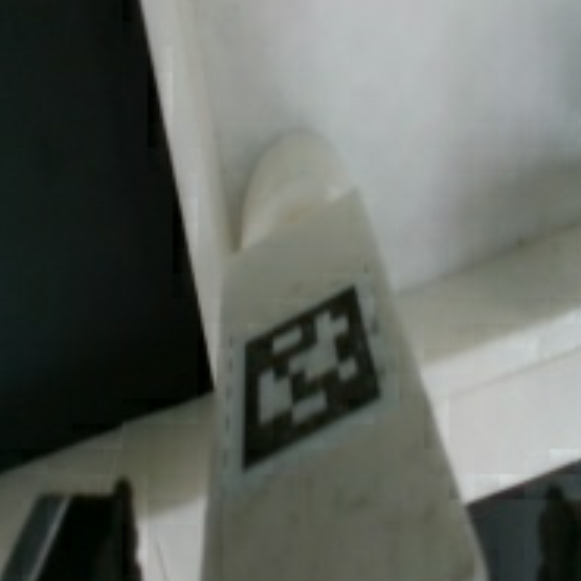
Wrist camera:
Estimate depth: the point at (133, 215).

5.6 in

Between the point at (161, 551) and the point at (303, 287), which is nearer the lens?

the point at (303, 287)

What's the camera depth reading for the point at (281, 268)?

3.8 in

